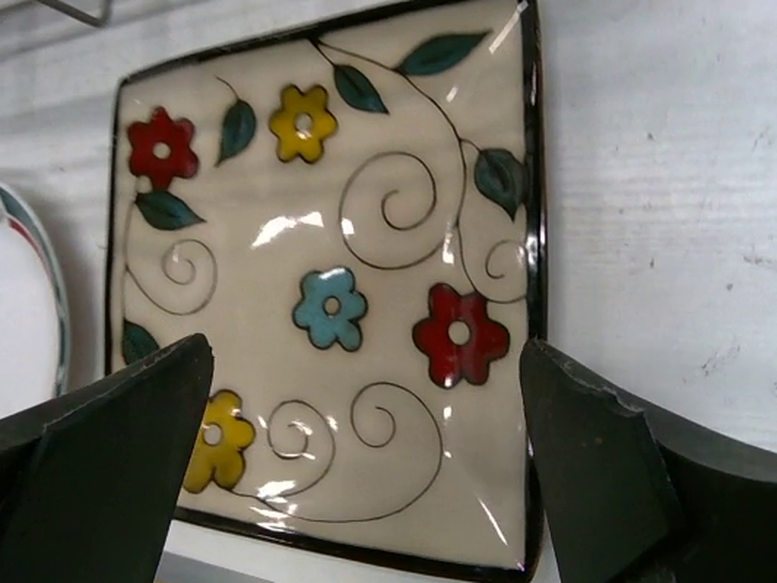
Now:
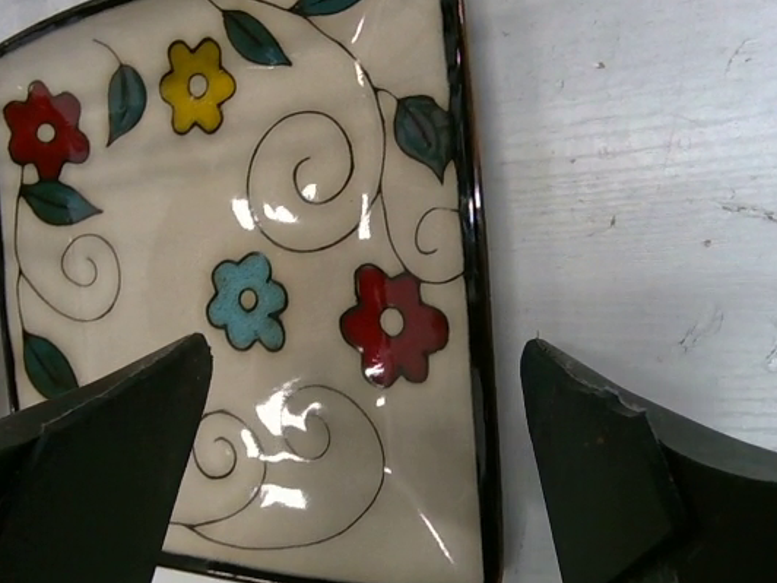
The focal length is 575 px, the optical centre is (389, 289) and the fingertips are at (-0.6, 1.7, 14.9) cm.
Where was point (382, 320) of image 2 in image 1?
[450, 331]
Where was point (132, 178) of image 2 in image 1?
[235, 195]
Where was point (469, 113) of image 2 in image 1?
[540, 166]
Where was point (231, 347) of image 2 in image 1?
[312, 345]
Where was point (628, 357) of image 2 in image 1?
[659, 377]
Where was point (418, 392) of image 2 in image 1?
[477, 393]
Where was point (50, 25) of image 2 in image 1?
[178, 61]
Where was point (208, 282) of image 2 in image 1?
[296, 289]
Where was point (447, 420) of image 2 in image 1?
[502, 417]
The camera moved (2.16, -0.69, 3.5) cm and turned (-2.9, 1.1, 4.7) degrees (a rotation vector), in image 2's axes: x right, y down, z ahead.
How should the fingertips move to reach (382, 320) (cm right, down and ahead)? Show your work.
Match in image 1: (450, 331)
Lens distortion: small
With the camera's turn undone = (450, 331) rotated by (2.9, -1.1, -4.7) degrees = (441, 297)
Shift in x = 441 - 382 = 59 px
Pixels from centre = 441 - 389 = 52 px
Depth = (focal length · move right - pixels from centre · move ahead) / shift = (575 · 2.16 - 52 · 3.5) / 59 = (1242 - 182) / 59 = 1060 / 59 = 18.0 cm
Right of the camera = (x - centre x) · depth / focal length = (382 - 389) · 18.0 / 575 = -0.2 cm
Down from the camera = (y - centre y) · depth / focal length = (320 - 289) · 18.0 / 575 = 1.0 cm
From the fingertips = (right, down, depth) - fingertips = (-0.2, 1.0, 18.0) - (-0.6, 1.7, 14.9) = (0.4, -0.7, 3.1) cm
Between the fingers? no
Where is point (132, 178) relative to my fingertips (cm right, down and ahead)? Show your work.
Match in image 1: (235, 195)
Lens distortion: small
With the camera's turn undone = (235, 195) rotated by (2.9, -1.1, -4.7) degrees = (213, 178)
Shift in x = 213 - 132 = 81 px
Pixels from centre = 213 - 389 = -176 px
Depth = (focal length · move right - pixels from centre · move ahead) / shift = (575 · 2.16 - (-176) · 3.5) / 81 = (1242 - (-616)) / 81 = 1858 / 81 = 22.9 cm
Right of the camera = (x - centre x) · depth / focal length = (132 - 389) · 22.9 / 575 = -10.2 cm
Down from the camera = (y - centre y) · depth / focal length = (178 - 289) · 22.9 / 575 = -4.4 cm
From the fingertips = (right, down, depth) - fingertips = (-10.2, -4.4, 22.9) - (-0.6, 1.7, 14.9) = (-9.6, -6.1, 8.0) cm
Between the fingers? no
